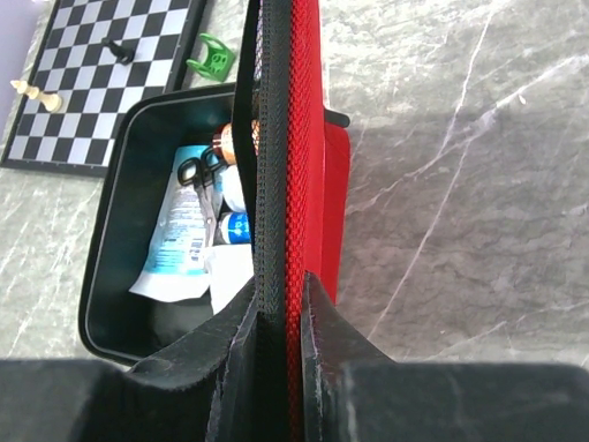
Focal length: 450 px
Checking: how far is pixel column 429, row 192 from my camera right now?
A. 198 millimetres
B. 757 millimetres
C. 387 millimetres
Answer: C
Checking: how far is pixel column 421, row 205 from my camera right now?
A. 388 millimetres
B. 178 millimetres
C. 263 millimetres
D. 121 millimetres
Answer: A
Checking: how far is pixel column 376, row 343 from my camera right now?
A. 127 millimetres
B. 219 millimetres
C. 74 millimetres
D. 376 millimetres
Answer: D
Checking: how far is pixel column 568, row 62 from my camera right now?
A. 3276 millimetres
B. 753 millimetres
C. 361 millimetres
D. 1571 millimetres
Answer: C
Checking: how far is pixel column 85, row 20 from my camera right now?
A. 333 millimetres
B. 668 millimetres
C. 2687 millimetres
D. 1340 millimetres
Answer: B
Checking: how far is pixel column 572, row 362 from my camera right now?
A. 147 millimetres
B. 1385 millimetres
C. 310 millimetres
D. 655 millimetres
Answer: C
